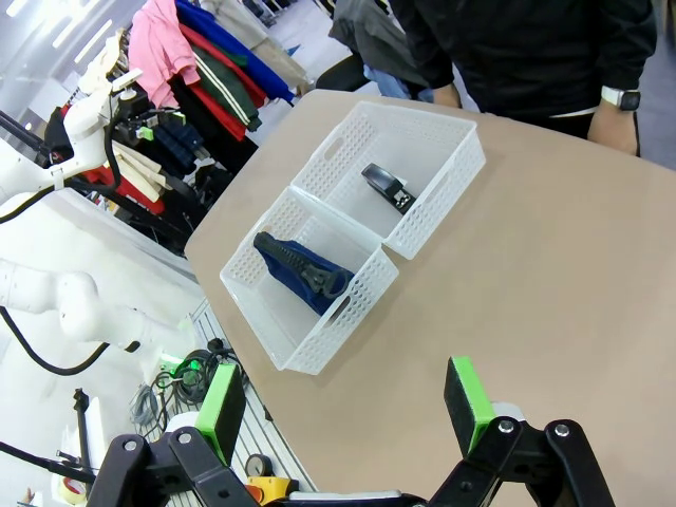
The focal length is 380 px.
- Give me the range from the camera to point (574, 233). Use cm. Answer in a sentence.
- The depth is 39.9 cm.
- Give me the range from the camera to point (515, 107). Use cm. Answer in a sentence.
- The depth is 58.4 cm.
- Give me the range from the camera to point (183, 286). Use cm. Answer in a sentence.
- The depth is 211.0 cm.
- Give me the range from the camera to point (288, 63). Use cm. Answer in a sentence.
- The depth is 303.5 cm.
